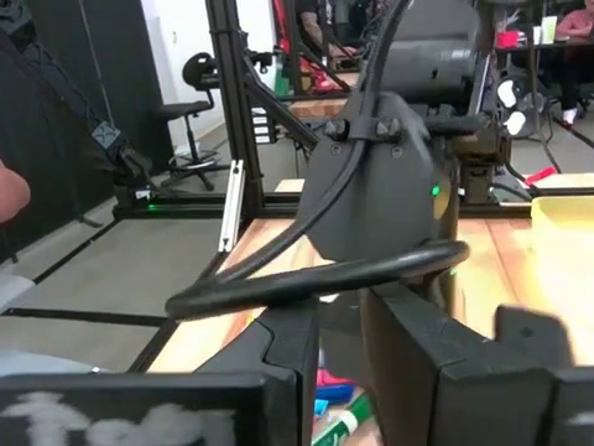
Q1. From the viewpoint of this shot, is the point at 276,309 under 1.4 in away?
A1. No

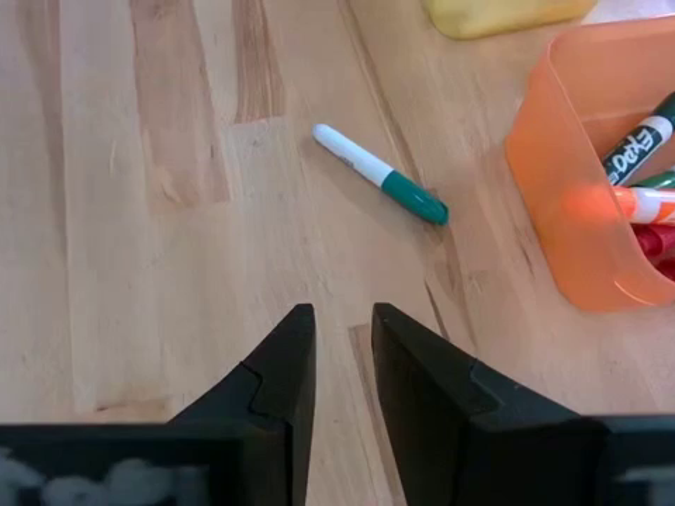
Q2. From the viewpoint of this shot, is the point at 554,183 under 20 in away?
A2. Yes

